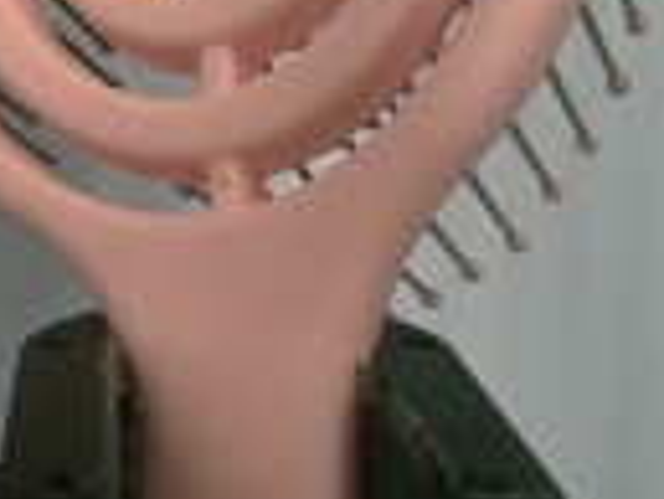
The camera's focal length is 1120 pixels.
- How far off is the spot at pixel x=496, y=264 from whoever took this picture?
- About 22.0 cm
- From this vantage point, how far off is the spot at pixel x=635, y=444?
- About 20.8 cm
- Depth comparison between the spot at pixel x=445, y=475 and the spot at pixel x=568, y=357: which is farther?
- The spot at pixel x=568, y=357
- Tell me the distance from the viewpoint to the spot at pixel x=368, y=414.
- About 9.2 cm
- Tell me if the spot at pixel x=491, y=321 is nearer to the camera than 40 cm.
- Yes
